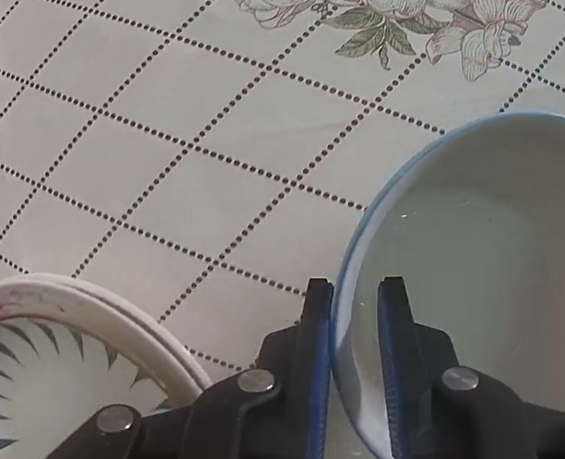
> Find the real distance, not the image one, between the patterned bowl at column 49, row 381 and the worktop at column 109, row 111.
Around 17.1 centimetres.
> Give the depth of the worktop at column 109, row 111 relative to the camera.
Around 25.9 centimetres.
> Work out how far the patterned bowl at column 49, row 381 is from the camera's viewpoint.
Around 25.3 centimetres.
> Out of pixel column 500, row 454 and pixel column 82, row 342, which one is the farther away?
Pixel column 82, row 342.
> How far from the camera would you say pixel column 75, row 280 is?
Around 23.4 centimetres.
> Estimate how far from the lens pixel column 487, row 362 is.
Around 16.2 centimetres.
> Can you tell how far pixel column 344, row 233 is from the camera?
Around 25.8 centimetres.
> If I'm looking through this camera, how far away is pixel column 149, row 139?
Around 25.9 centimetres.
